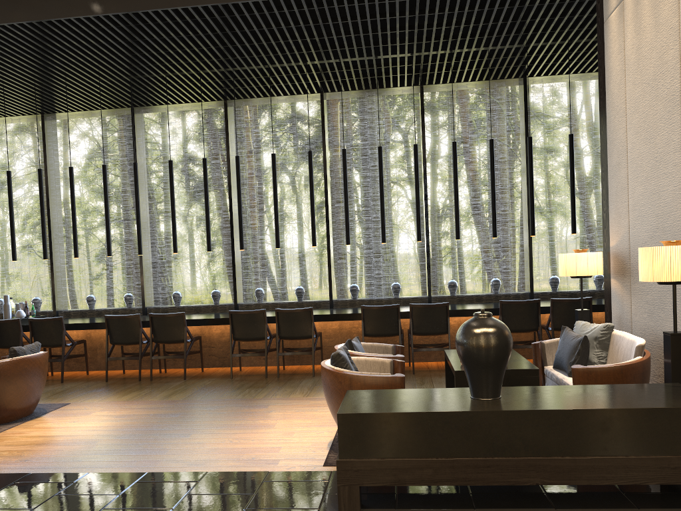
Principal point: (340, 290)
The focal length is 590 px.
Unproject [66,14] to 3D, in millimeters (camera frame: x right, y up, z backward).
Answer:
(-2774, 2791, -5954)

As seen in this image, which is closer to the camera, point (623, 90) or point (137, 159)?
point (623, 90)

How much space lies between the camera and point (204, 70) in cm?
783

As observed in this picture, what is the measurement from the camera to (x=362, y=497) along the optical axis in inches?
128

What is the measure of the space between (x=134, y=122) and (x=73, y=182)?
164 cm

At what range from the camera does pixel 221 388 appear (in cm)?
656

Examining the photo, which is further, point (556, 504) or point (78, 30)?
point (78, 30)

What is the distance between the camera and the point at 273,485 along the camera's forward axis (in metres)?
3.49

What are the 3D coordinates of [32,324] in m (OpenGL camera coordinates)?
(-3.91, -0.43, -7.46)

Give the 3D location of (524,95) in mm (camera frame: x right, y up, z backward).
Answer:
(2687, 2847, -8604)

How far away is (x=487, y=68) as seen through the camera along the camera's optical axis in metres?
8.11

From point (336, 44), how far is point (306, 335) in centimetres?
348

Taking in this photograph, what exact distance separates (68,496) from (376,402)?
1.91m

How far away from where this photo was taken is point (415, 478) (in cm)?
301

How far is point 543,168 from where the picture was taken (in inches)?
342

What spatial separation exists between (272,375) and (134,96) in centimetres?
476

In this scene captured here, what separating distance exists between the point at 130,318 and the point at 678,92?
242 inches

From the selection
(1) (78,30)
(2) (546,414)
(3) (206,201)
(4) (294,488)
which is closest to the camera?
(2) (546,414)

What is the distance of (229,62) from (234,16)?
0.93 m

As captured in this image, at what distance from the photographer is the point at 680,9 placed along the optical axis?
12.8 feet

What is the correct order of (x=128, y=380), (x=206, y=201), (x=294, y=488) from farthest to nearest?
1. (x=206, y=201)
2. (x=128, y=380)
3. (x=294, y=488)

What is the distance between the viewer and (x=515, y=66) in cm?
825

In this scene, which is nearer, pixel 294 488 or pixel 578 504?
pixel 578 504
